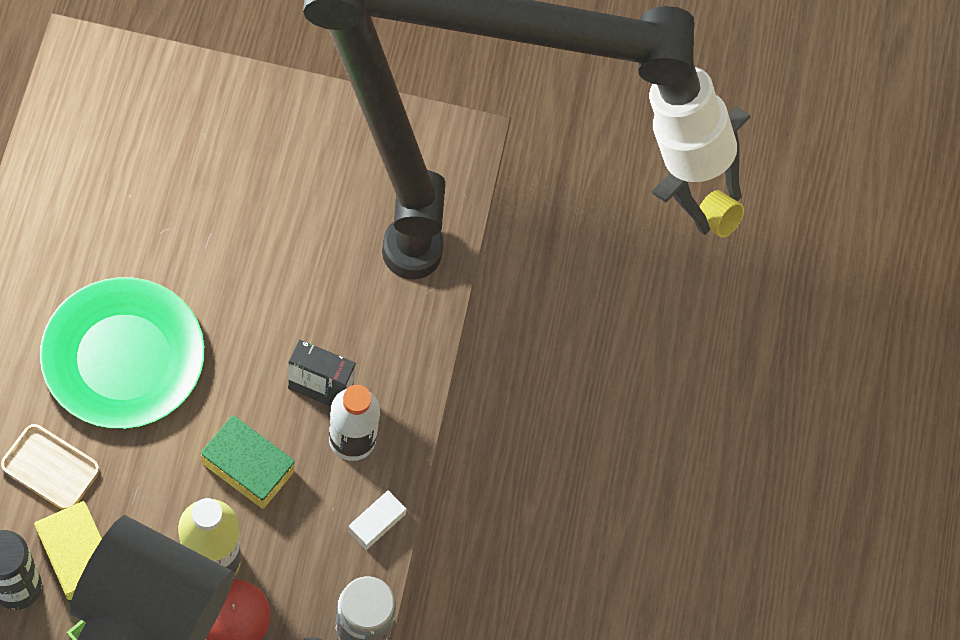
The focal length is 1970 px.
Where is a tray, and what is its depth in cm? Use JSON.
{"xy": [50, 467], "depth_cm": 219.4}
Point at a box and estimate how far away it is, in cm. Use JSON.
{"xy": [319, 373], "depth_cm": 217.5}
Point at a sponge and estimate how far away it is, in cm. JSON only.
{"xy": [69, 543], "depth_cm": 213.7}
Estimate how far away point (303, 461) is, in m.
2.229
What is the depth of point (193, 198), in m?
2.339
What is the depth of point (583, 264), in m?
3.216
